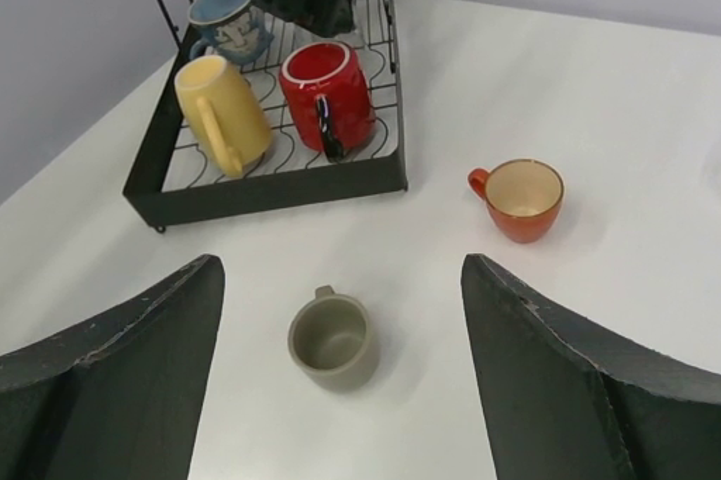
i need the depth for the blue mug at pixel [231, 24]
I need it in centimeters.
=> 67.4 cm or so.
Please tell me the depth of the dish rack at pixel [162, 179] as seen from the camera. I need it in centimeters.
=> Maybe 63.1 cm.
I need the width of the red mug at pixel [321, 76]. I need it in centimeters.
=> It measures about 8.3 cm.
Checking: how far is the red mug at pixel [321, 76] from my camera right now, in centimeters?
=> Estimated at 53.6 cm.
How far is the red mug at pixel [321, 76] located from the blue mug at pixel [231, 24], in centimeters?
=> 20.4 cm
